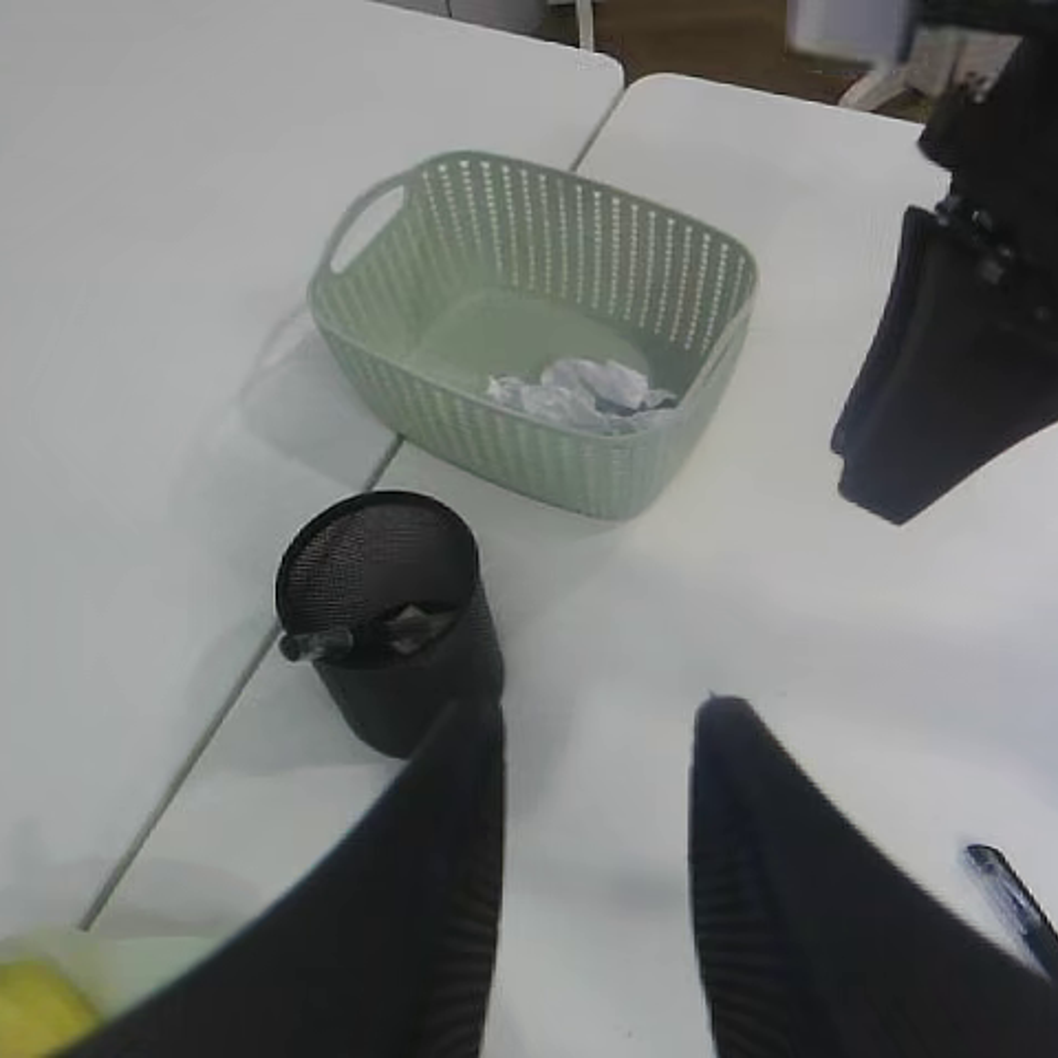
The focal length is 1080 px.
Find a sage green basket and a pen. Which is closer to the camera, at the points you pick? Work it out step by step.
Sage green basket: at (510, 265), depth ~ 64.8 cm
Pen: at (1012, 898), depth ~ 44.9 cm
Compare the depths: 44.9 < 64.8
Closer to the camera: pen
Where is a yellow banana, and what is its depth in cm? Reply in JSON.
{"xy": [25, 1012], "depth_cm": 39.2}
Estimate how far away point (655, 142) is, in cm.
73.9
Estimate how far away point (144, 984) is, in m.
0.41
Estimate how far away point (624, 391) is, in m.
0.55
